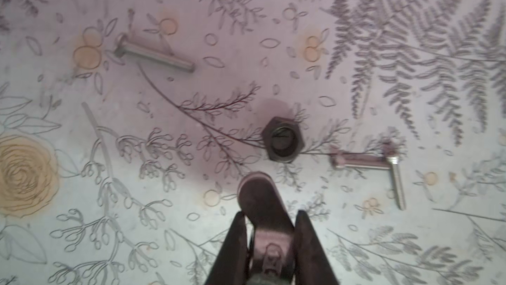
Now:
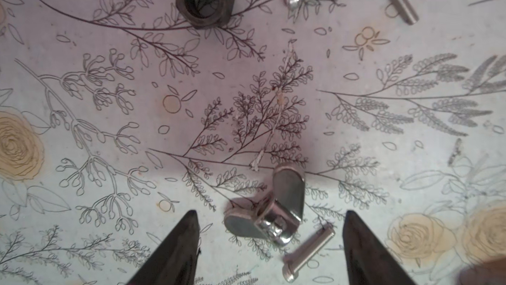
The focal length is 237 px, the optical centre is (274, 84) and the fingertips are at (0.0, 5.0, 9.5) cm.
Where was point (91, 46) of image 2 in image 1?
[166, 124]
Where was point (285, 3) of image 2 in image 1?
[331, 162]
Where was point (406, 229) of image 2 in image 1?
out of view
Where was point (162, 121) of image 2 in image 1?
[195, 209]
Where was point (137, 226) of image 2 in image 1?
out of view
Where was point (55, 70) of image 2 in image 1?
[118, 128]
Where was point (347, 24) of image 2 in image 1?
[362, 191]
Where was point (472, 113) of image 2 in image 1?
[415, 280]
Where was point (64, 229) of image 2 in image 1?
[23, 282]
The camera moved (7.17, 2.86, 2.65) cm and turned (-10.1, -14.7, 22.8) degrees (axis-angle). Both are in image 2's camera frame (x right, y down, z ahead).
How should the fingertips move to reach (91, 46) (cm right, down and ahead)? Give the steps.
In image 1: (166, 124)
Lens distortion: small
Without the rotation = (166, 124) rotated by (10.1, 14.7, -22.8) degrees = (247, 105)
Shift in x = 247 − 91 = 156 px
Pixels from centre = 247 − 274 = -27 px
Depth = (focal length × move right − pixels from centre × move ahead) / shift = (237 × 7.17 − (-27) × 2.65) / 156 = (1699.29 − (-71.55)) / 156 = 1770.84 / 156 = 11.4 cm
Right of the camera = (x − centre x) × depth / focal length = (91 − 274) × 11.4 / 237 = -8.8 cm
Down from the camera = (y − centre y) × depth / focal length = (46 − 84) × 11.4 / 237 = -1.8 cm
From the fingertips = (right, down, depth) − fingertips = (-8.8, -1.8, 11.4) − (0.0, 5.0, 9.5) = (-8.8, -6.8, 1.9) cm
If I closed now, would that point be between the fingertips? no
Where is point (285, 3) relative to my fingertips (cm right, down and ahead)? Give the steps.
In image 1: (331, 162)
Lens distortion: small
Without the rotation = (331, 162) rotated by (10.1, 14.7, -22.8) degrees = (417, 82)
Shift in x = 417 − 285 = 132 px
Pixels from centre = 417 − 274 = 143 px
Depth = (focal length × move right − pixels from centre × move ahead) / shift = (237 × 7.17 − 143 × 2.65) / 132 = (1699.29 − 378.95) / 132 = 1320.34 / 132 = 10.0 cm
Right of the camera ≈ 0.5 cm
Down from the camera ≈ -3.2 cm
From the fingertips = (right, down, depth) − fingertips = (0.5, -3.2, 10.0) − (0.0, 5.0, 9.5) = (0.5, -8.2, 0.5) cm
If I closed now, would that point be between the fingertips? no
